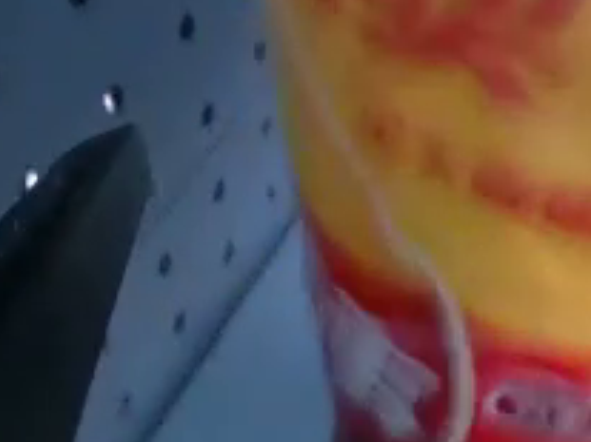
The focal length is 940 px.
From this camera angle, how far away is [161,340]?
0.750ft

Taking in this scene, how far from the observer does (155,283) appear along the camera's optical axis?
0.218 meters

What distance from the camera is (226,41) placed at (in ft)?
0.703

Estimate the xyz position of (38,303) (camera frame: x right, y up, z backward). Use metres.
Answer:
(-0.025, -0.008, -0.099)

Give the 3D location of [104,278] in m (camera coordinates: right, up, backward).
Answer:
(-0.022, -0.007, -0.117)

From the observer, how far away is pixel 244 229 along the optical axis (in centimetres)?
25.2

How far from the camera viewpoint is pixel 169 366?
23.7cm

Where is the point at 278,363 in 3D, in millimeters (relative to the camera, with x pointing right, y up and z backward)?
(-3, -38, -252)

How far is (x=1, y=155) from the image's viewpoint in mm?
157

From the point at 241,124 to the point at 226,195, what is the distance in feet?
0.060

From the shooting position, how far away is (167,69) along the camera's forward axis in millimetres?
196

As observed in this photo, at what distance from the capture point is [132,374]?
0.724 feet

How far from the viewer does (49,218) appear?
10.8 cm
